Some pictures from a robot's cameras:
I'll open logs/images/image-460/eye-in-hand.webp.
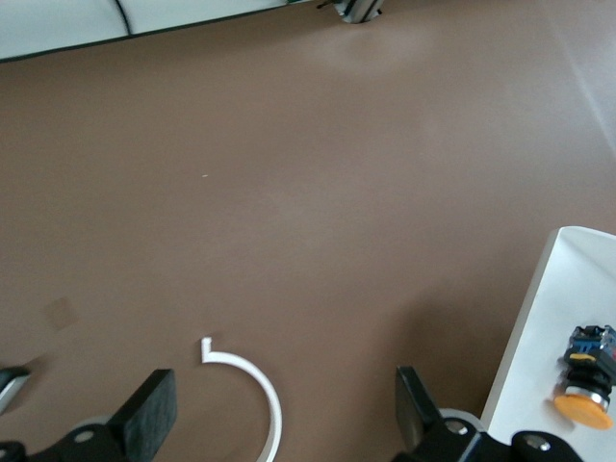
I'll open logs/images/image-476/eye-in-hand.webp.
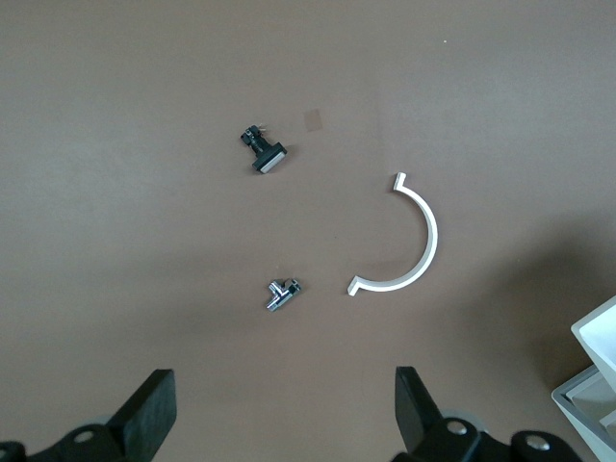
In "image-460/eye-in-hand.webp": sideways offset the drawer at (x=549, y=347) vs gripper right by 25.2 cm
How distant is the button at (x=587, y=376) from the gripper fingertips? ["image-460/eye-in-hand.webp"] 35.2 cm
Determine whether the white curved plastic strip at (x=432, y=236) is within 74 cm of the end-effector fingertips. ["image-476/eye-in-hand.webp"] yes
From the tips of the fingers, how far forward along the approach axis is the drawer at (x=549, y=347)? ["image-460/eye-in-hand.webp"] 20.7 cm
